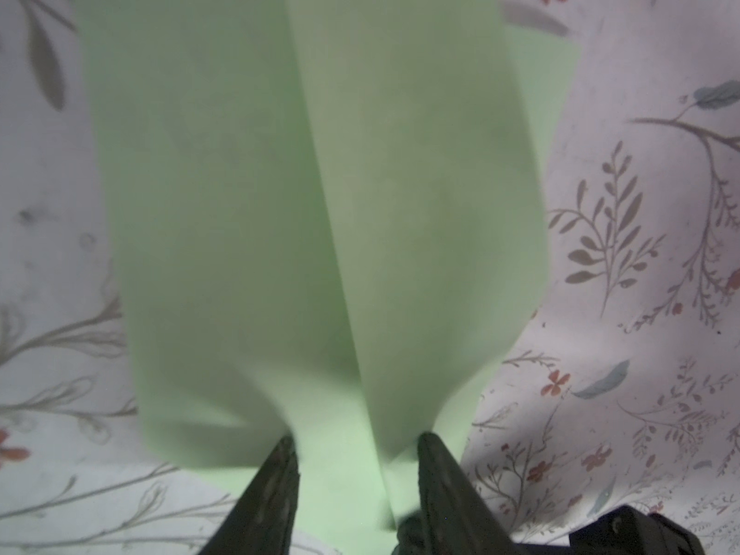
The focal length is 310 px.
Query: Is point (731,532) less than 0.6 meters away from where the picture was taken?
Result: yes
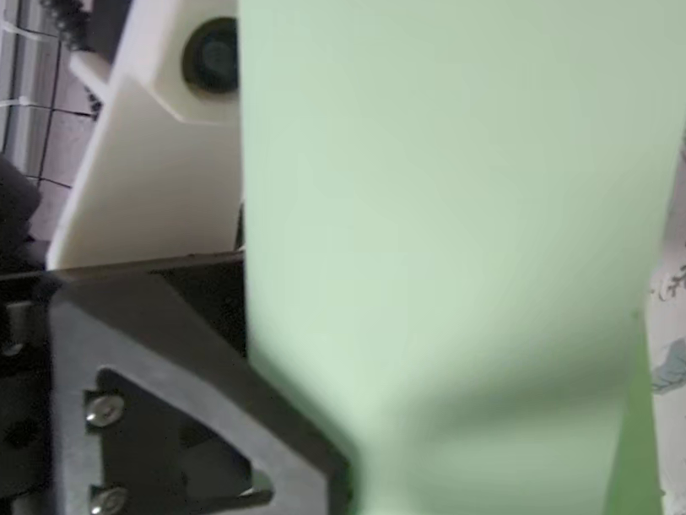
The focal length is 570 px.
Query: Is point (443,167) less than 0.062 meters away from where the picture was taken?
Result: no
